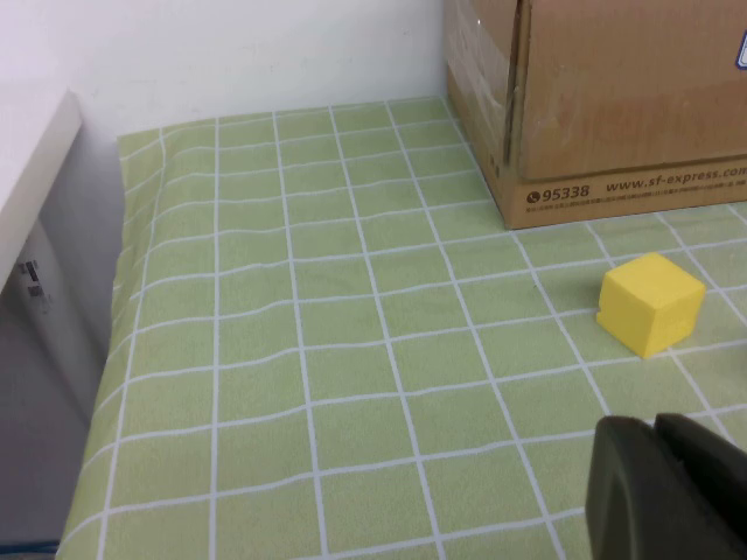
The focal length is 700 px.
Hit the brown box at (x=602, y=107) from its right side, as seen in the image: would it move toward the picture's middle?
Options: no | yes
yes

Pushed sideways the long way to the frame's border, which border does the yellow cube at (x=649, y=300) hit, right or left?
Options: right | left
left

